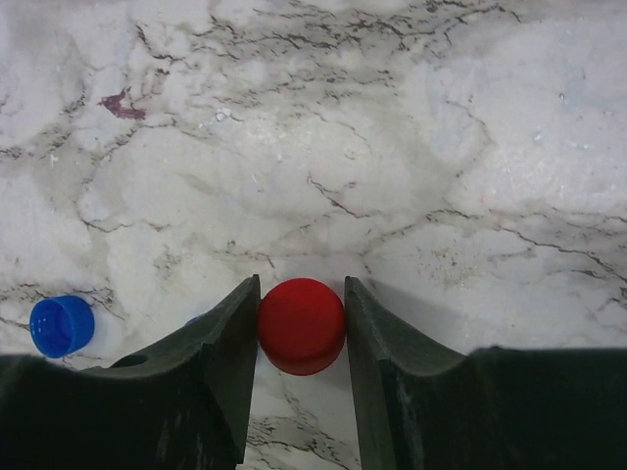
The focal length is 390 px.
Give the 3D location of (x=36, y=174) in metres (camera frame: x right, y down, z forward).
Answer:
(-0.150, -0.034, 0.203)

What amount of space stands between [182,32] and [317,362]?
15.4 centimetres

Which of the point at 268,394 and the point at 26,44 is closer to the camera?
the point at 268,394

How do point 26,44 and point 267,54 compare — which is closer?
point 267,54

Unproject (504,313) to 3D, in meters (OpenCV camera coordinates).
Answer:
(0.070, 0.028, 0.142)

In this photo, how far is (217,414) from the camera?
87mm

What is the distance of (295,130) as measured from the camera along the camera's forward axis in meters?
0.160

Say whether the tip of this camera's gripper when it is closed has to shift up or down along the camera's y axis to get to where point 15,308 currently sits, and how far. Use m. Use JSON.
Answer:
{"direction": "down", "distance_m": 0.021}

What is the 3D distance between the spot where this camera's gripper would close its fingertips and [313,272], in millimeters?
14

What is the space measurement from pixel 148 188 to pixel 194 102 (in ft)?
0.153

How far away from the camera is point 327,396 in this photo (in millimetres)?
164

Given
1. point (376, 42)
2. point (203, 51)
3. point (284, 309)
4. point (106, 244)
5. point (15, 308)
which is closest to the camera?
point (284, 309)

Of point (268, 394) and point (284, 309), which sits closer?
point (284, 309)

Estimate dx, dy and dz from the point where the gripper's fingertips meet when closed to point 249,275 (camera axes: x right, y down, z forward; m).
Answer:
(-0.024, -0.003, 0.022)

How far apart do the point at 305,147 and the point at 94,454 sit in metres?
0.131

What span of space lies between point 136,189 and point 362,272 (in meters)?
0.116

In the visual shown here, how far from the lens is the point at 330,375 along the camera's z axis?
0.535 ft

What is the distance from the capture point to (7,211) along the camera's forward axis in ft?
0.693

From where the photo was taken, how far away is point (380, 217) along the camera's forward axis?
0.500ft

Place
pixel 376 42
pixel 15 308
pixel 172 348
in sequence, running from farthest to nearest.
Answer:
pixel 15 308, pixel 376 42, pixel 172 348

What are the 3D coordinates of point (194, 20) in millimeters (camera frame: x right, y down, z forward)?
(-54, -97, 170)

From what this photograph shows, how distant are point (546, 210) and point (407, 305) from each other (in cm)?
6.1

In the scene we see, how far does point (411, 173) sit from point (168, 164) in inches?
4.37

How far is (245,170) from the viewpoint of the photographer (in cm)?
16.8

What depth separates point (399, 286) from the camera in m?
0.152

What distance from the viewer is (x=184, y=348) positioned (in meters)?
0.083

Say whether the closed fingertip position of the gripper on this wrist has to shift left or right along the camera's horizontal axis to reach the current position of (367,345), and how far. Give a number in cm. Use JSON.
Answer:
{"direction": "right", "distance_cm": 1.7}
